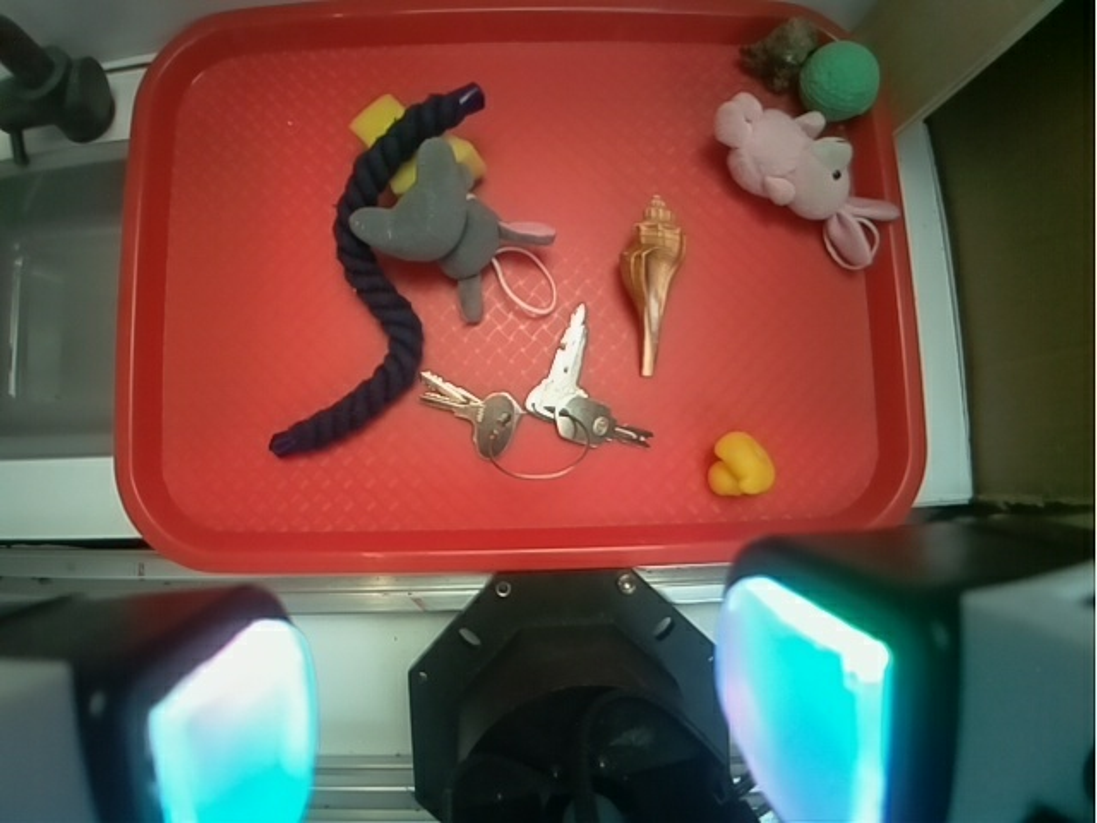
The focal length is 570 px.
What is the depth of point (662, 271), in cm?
26.9
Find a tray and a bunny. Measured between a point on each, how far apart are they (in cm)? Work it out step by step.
Tray: pixel (225, 498), depth ≈ 28.3 cm
Bunny: pixel (785, 155), depth ≈ 26.4 cm
Offset across the image ≈ 32.4 cm
Depth offset = 28.3 - 26.4 = 1.9 cm
Straight-line distance = √(offset across the image² + depth offset²) = √(32.4² + 1.9²) = 32.5 cm
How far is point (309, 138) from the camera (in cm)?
29.4
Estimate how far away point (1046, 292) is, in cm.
24.8
